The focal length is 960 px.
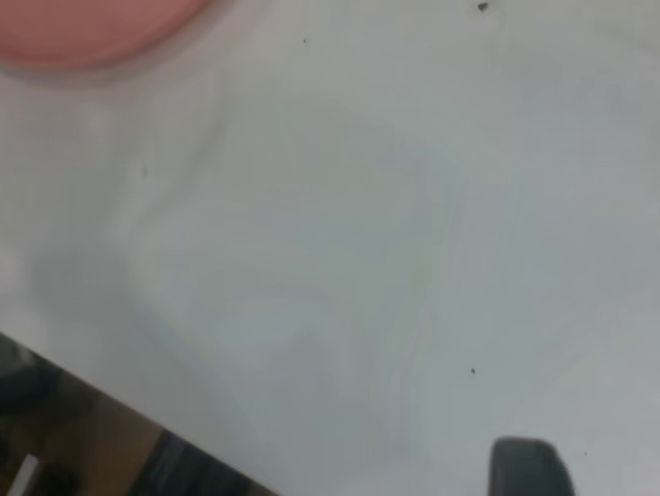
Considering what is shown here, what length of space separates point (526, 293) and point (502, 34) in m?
0.124

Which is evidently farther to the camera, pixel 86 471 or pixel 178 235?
pixel 86 471

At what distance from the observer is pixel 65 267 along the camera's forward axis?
0.471 meters

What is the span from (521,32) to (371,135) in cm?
8.3

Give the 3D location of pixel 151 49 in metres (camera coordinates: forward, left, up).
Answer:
(0.495, 0.091, 0.101)

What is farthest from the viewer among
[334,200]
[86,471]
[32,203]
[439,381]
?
[86,471]

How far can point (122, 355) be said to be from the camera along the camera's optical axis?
17.69 inches

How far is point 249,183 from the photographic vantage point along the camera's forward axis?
459 mm

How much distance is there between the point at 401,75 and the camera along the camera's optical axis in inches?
17.91

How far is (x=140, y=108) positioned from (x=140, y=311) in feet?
0.347

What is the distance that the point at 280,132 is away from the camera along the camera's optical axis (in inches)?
18.21

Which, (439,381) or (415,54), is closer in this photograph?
(439,381)

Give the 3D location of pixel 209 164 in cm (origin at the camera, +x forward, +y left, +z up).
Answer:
(46.7, 5.8, 4.1)

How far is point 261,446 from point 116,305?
3.98 inches

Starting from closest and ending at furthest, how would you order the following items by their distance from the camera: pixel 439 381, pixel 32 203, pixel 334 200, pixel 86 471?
pixel 439 381
pixel 334 200
pixel 32 203
pixel 86 471

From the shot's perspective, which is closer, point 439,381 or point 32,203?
point 439,381

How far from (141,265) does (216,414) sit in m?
0.083

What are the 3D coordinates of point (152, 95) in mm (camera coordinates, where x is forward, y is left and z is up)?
(487, 89, 77)

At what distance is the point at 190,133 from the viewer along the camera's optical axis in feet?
1.559

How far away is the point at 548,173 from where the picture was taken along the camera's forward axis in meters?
0.423

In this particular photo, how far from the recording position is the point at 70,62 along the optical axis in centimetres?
48.6

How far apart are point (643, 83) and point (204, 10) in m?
0.217

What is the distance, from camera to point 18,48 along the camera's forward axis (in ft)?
1.645
